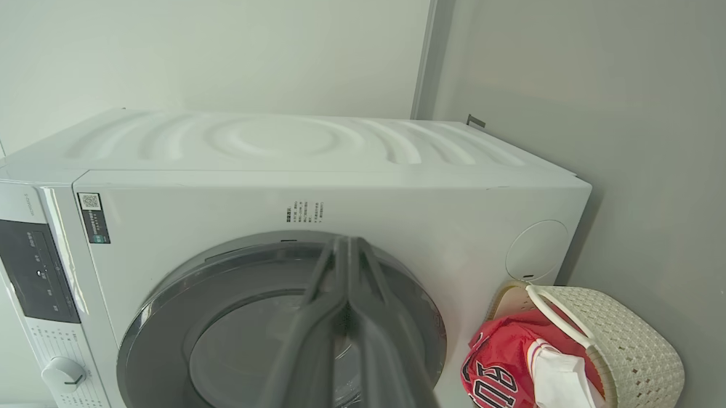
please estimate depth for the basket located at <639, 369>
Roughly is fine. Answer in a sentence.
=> That's 34 cm.
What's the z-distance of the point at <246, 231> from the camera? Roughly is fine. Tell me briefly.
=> Maybe 35 cm.
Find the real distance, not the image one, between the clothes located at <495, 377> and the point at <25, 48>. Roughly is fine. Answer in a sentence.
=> I get 111 cm.
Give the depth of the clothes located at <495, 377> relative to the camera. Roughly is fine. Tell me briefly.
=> Estimated at 44 cm.
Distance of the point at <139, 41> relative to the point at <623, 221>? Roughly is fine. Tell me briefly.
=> Roughly 96 cm.
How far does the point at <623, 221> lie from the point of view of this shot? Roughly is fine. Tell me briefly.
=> Maybe 42 cm.
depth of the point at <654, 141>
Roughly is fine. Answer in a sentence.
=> That's 39 cm.
